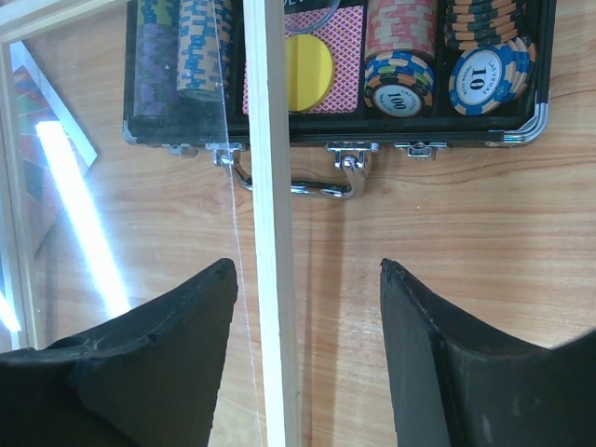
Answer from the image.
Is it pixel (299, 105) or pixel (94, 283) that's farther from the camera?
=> Pixel (94, 283)
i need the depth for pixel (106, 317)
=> 39.9 cm
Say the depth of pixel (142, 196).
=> 37.1 cm
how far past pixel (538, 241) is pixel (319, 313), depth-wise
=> 6.8 cm
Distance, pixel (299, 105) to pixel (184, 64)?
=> 8.9 cm
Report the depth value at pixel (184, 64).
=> 28.0 cm
